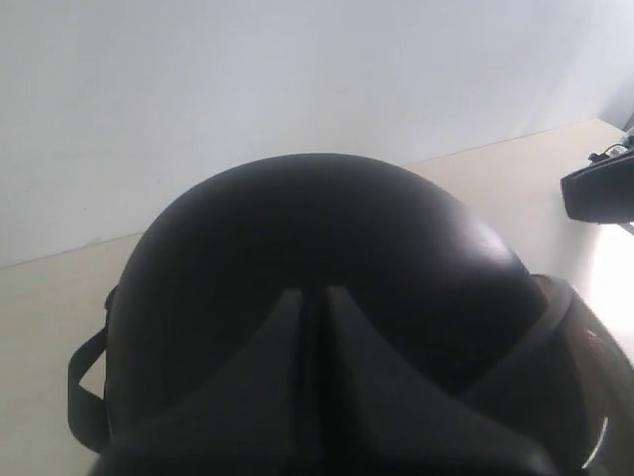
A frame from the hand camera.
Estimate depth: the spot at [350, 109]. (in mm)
765 mm.
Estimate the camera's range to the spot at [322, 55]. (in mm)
668 mm.
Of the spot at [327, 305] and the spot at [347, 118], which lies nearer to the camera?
The spot at [327, 305].
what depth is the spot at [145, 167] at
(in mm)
628 mm.
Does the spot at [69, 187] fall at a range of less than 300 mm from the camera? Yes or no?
No.
